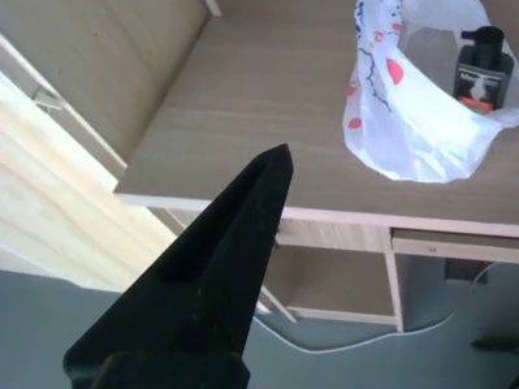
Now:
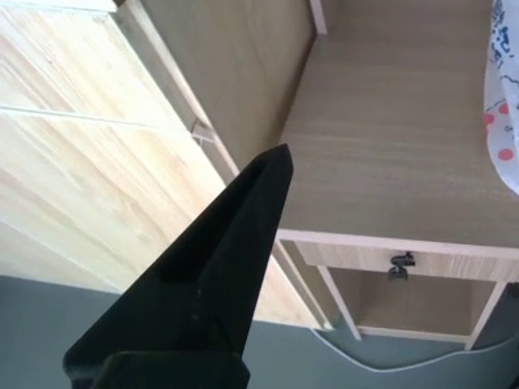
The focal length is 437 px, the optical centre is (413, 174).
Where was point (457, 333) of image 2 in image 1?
[384, 314]
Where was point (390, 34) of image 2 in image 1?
[283, 15]
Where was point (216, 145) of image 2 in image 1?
[70, 113]
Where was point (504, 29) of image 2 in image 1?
[361, 4]
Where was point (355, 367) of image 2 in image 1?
[289, 348]
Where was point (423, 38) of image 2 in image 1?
[314, 19]
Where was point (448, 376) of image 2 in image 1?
[379, 357]
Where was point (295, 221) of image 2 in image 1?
[156, 188]
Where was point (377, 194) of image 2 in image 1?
[239, 163]
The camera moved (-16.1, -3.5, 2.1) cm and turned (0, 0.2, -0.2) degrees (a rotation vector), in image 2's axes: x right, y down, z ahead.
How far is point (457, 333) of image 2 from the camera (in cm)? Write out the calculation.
In image 1: (384, 314)
Lens distortion: small
With the camera's turn undone = (384, 314) rotated by (0, -0.2, 0.2) degrees = (382, 314)
Disparity in x = 382 - 457 = -75 px
Pixels from centre = 382 - 413 = -31 px
Depth = (focal length * move right - pixels from centre * move ahead) / disparity = (437 * (-16.1) - (-31) * 2.1) / (-75) = (-7035.7 - (-65.1)) / (-75) = -6970.6 / (-75) = 92.9 cm
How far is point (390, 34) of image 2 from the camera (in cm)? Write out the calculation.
In image 1: (283, 15)
Lens distortion: small
With the camera's turn undone = (283, 15) rotated by (0, -0.2, 0.2) degrees = (282, 14)
Disparity in x = 282 - 390 = -108 px
Pixels from centre = 282 - 413 = -131 px
Depth = (focal length * move right - pixels from centre * move ahead) / disparity = (437 * (-16.1) - (-131) * 2.1) / (-108) = (-7035.7 - (-275.1)) / (-108) = -6760.6 / (-108) = 62.6 cm
